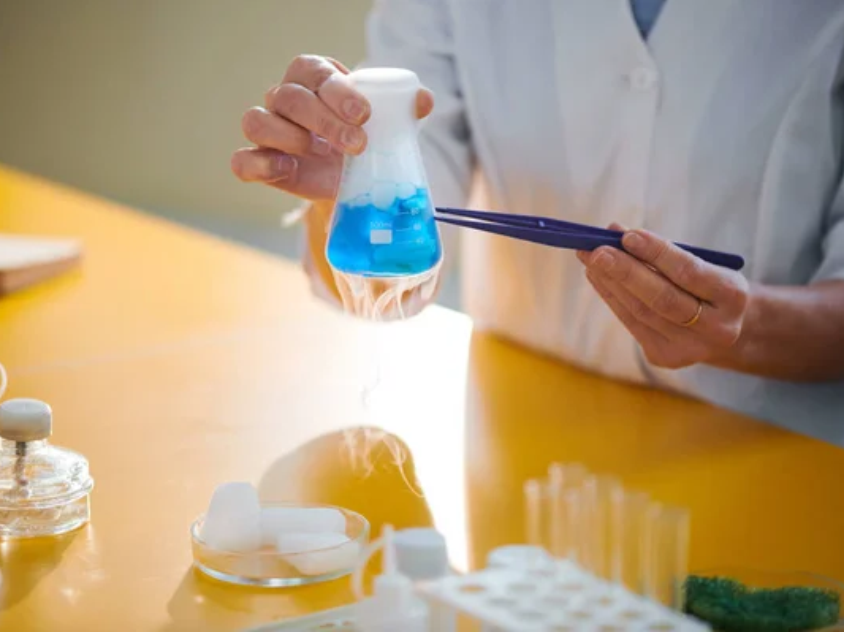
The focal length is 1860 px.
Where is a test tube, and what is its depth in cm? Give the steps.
Location: (631, 539)
Edges: (629, 490), (634, 593)
Apparent span = √((634 - 629)² + (593 - 490)²) = 103 px
Actual span ≈ 4.8 cm
Depth = focal length × actual span / apparent span = 1860 × 4.8 / 103 = 86.7 cm
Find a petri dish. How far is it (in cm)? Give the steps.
Location: (279, 561)
Edges: (195, 566), (363, 548)
Apparent span = √((363 - 195)² + (566 - 548)²) = 169 px
Actual span ≈ 8.8 cm
Depth = focal length × actual span / apparent span = 1860 × 8.8 / 169 = 96.9 cm
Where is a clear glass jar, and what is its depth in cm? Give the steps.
Location: (26, 479)
Edges: (26, 536), (27, 399)
Apparent span = √((27 - 26)² + (536 - 399)²) = 137 px
Actual span ≈ 7.6 cm
Depth = focal length × actual span / apparent span = 1860 × 7.6 / 137 = 103.2 cm
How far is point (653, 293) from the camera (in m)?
1.132
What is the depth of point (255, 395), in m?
1.295
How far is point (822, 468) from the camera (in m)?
1.153
